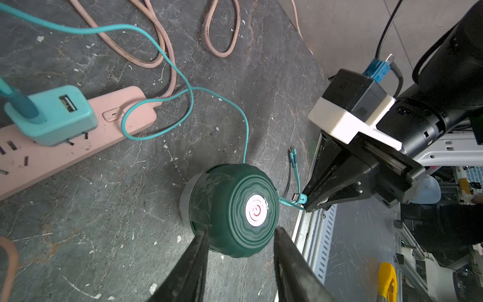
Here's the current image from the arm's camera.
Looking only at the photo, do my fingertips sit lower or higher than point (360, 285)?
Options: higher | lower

higher

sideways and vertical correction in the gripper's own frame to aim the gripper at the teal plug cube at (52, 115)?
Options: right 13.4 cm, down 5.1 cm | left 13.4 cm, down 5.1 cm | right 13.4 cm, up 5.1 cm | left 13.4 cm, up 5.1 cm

left 13.4 cm, up 5.1 cm

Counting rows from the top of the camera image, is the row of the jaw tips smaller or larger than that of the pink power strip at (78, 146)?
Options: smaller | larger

larger

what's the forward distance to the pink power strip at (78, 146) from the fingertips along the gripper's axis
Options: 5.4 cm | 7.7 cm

7.7 cm

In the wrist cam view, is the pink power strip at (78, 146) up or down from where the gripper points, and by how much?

Up 1.5 cm

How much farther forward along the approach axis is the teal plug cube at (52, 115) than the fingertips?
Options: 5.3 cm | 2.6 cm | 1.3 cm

5.3 cm

